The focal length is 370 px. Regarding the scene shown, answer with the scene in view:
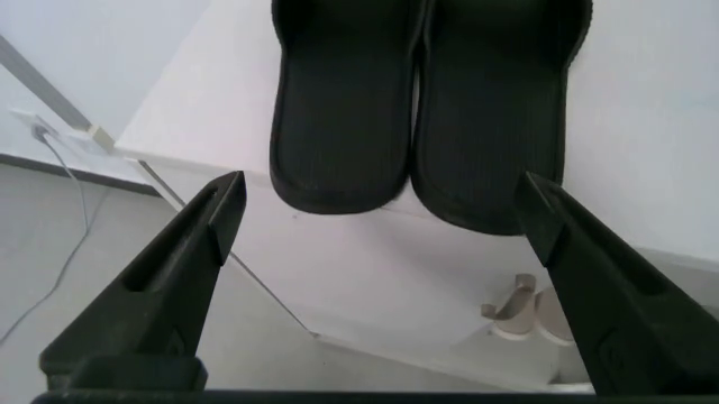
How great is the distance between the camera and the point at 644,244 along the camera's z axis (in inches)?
8.82

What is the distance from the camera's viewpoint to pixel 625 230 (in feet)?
0.755

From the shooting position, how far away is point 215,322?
3.535 ft
